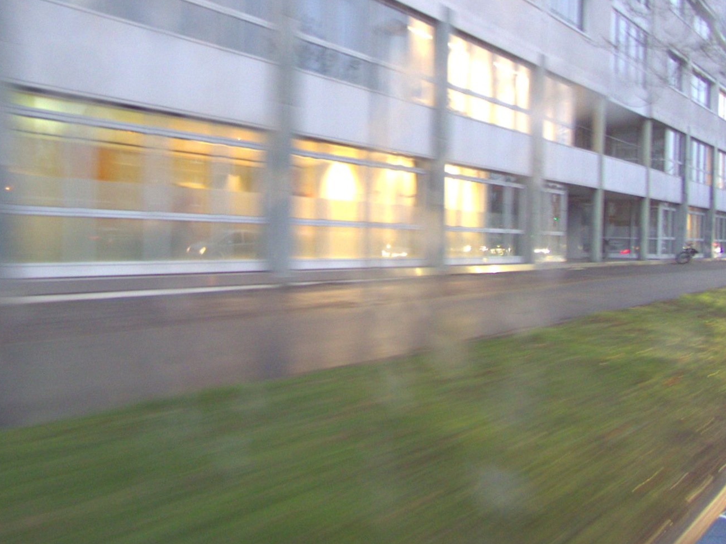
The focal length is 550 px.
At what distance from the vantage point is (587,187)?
24018 millimetres

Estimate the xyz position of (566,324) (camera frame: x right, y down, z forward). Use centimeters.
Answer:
(265, 66, 780)

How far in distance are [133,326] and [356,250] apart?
731 cm

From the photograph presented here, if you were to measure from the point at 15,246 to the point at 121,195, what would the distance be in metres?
1.83

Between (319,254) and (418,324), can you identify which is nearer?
(418,324)

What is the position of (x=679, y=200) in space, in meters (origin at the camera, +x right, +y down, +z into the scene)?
(16.17, -3.59, 30.85)

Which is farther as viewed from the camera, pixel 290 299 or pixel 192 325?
pixel 290 299

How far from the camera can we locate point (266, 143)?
1096cm

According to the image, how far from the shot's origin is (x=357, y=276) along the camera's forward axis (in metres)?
12.7

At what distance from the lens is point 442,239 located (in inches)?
588

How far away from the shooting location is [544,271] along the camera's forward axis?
55.5 ft

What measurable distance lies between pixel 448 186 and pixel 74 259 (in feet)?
40.5

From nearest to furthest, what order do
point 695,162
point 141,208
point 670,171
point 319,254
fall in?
point 141,208 < point 319,254 < point 670,171 < point 695,162

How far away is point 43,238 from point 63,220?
0.41 m

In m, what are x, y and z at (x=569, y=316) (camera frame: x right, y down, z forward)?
(2.97, 0.62, 8.61)

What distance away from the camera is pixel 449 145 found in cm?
1499

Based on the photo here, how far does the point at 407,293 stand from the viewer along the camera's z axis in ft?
34.7

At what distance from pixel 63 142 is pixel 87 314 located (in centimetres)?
798

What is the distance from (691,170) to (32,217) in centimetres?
3167

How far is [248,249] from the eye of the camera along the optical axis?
1089 centimetres

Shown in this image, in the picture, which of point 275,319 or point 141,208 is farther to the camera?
point 141,208

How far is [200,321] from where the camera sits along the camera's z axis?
6.70 metres

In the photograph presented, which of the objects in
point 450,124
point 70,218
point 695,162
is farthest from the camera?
point 695,162
